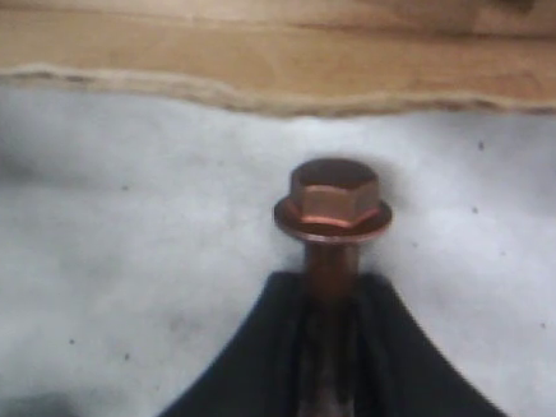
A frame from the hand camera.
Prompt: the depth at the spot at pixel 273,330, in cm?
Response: 9.5 cm

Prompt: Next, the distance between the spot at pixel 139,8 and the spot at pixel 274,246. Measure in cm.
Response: 5.0 cm

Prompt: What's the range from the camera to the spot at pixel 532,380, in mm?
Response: 128 mm

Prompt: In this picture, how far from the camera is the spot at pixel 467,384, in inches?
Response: 3.2 in

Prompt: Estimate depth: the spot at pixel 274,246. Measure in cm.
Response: 12.2 cm

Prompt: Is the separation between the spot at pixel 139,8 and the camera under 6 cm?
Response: no

